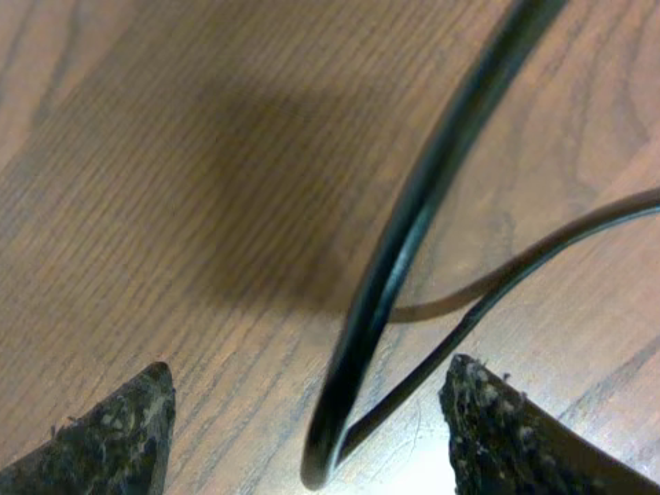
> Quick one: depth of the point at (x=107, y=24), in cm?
18.7 centimetres
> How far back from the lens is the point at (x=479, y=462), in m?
0.087 metres
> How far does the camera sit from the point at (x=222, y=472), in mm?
168 millimetres
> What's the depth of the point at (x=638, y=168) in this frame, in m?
0.168 metres
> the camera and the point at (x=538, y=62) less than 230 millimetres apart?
yes
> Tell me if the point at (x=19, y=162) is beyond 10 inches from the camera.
no
